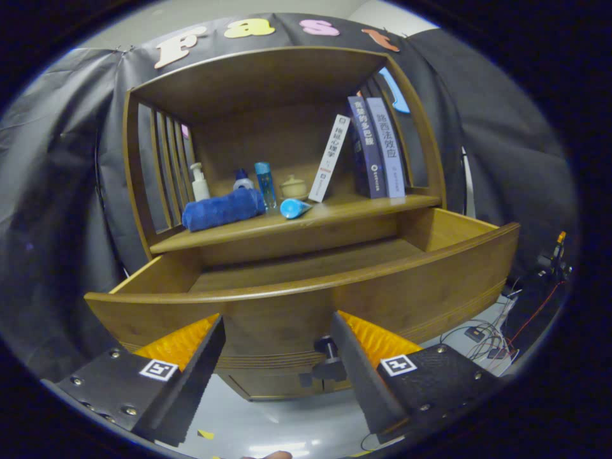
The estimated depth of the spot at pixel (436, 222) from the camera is 32.8 cm.
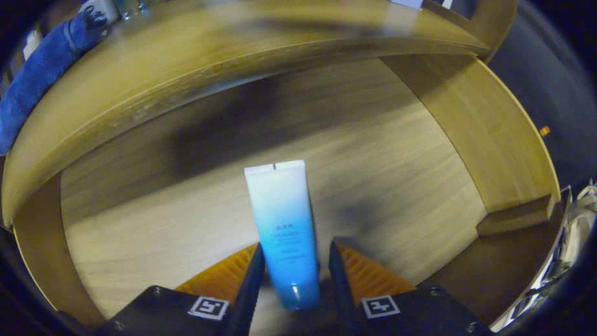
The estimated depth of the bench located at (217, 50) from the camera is 7.1 cm.
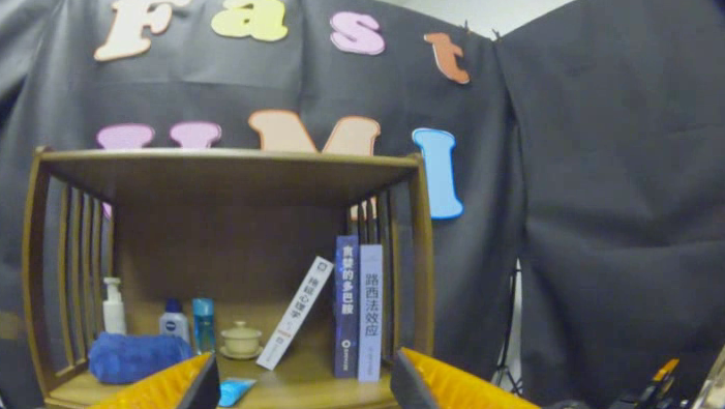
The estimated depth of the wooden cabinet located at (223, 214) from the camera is 70.3 cm.
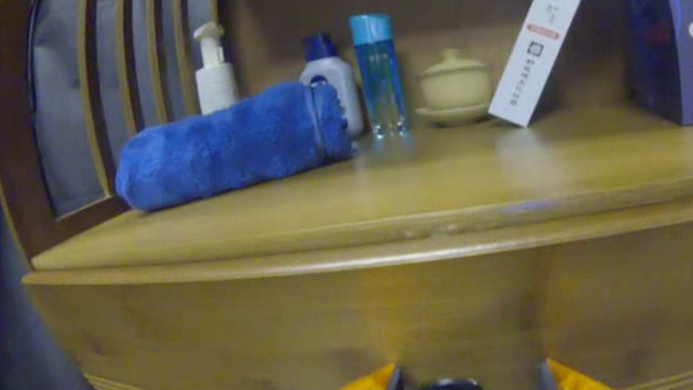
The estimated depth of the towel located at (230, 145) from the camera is 26.5 cm.
